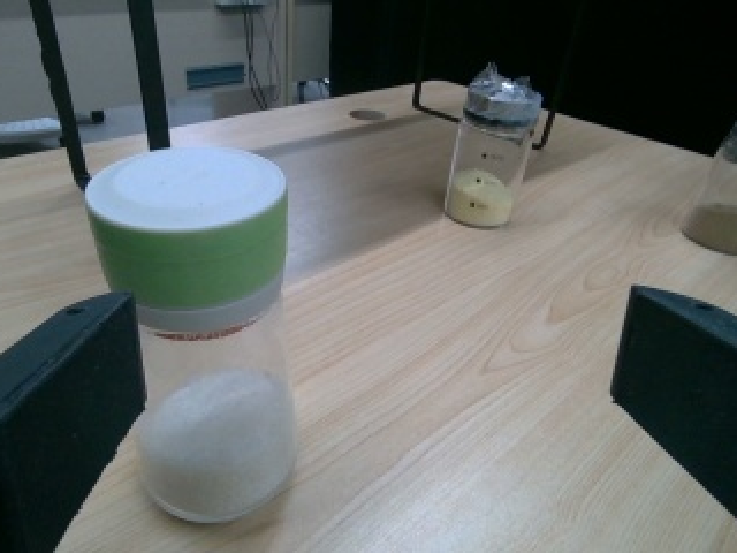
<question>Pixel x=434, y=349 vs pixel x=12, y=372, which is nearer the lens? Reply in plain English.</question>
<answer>Pixel x=12, y=372 is the nearer one.</answer>
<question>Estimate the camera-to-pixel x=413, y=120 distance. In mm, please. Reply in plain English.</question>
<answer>I'd say 750 mm.</answer>
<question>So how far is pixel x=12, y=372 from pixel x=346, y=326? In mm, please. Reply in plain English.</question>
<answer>~280 mm</answer>
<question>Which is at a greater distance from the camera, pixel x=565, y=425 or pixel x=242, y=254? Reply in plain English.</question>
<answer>Pixel x=565, y=425 is further.</answer>
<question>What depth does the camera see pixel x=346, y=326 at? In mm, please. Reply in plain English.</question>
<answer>Approximately 341 mm.</answer>
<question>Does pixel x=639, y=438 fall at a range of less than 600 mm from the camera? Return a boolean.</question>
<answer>true</answer>
